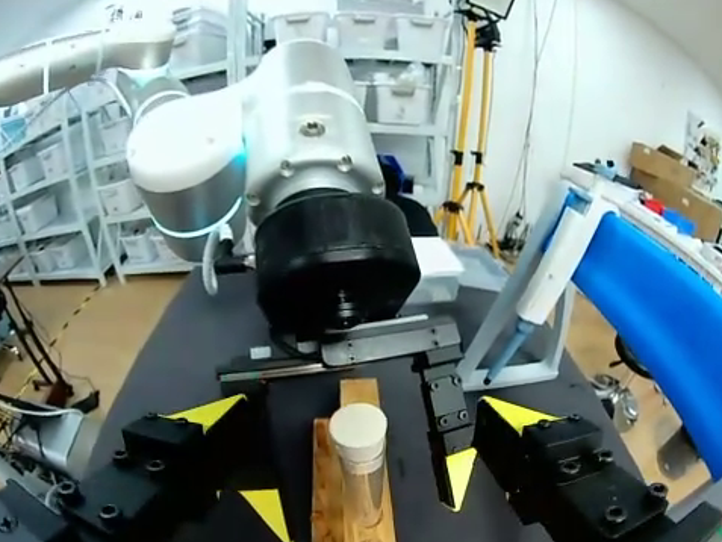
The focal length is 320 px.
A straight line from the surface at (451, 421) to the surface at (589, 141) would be 3.04 meters long.
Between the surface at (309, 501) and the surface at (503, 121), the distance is 2.52 meters.
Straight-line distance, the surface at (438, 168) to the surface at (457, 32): 0.96 meters.
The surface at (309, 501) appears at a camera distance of 0.25 meters.
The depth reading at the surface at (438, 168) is 2.07 meters.
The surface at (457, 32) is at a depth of 1.30 meters.
